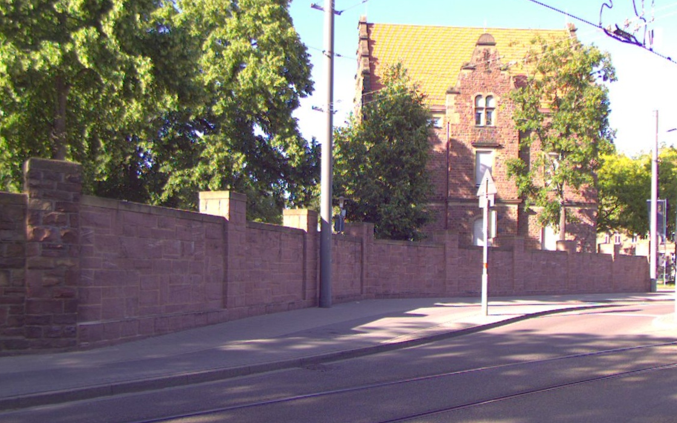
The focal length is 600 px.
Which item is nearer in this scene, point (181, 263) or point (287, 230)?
point (181, 263)

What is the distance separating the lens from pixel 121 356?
8.24 m

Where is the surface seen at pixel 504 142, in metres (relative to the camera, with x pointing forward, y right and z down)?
(44.20, 12.09, -4.80)

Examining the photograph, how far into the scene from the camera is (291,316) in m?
13.2

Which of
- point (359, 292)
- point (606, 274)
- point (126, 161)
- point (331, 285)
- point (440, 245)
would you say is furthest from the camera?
point (126, 161)

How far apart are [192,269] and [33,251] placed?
355 cm

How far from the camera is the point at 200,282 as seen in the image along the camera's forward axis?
39.6ft

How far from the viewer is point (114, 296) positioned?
977 centimetres

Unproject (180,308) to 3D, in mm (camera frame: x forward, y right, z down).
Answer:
(11313, -3040, 1794)

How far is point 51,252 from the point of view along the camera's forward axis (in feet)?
29.0

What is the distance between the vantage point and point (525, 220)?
44.6 meters

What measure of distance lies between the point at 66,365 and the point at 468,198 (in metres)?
38.6

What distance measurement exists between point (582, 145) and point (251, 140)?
66.3 ft

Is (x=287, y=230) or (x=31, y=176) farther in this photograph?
(x=287, y=230)

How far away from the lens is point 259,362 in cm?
841

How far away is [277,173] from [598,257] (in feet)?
61.1

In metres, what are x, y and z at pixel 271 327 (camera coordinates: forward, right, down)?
(11.55, -1.32, 2.18)

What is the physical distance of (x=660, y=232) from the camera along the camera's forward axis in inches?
1711

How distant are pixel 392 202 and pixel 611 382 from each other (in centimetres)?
2080

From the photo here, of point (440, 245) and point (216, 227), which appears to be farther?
point (440, 245)

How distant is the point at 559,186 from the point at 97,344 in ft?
136

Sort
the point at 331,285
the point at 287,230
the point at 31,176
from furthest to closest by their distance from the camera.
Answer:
the point at 331,285, the point at 287,230, the point at 31,176

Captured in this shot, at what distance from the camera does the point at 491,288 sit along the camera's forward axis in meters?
26.4
